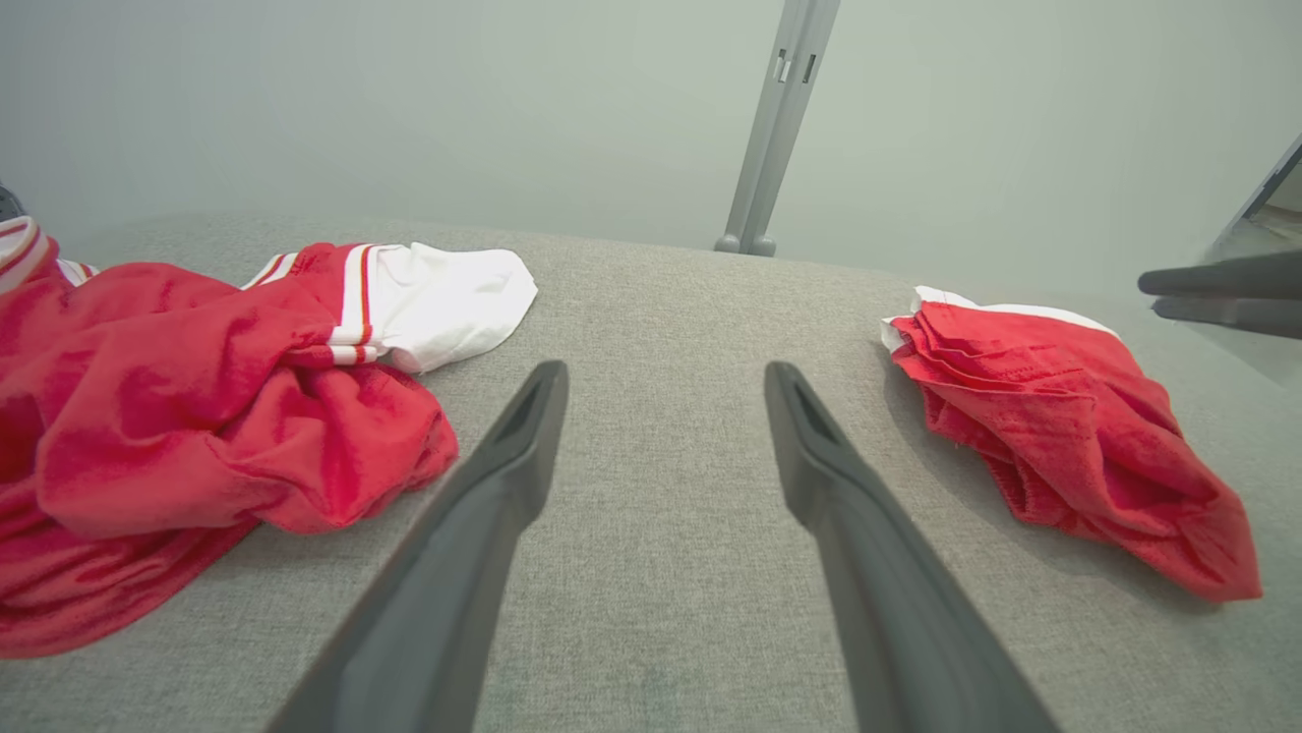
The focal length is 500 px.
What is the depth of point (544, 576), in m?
0.18
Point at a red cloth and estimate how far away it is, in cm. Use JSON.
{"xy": [187, 380], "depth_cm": 15.9}
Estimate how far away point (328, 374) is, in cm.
19.5
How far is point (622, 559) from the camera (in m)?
0.19
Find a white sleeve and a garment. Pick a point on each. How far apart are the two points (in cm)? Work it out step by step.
White sleeve: at (450, 298), depth ≈ 25.4 cm
Garment: at (1042, 395), depth ≈ 21.7 cm
Offset in the image plane ≈ 28.2 cm
Depth offset = 25.4 - 21.7 = 3.7 cm
Straight-line distance = √(offset in the image plane² + depth offset²) = √(28.2² + 3.7²) = 28.4 cm
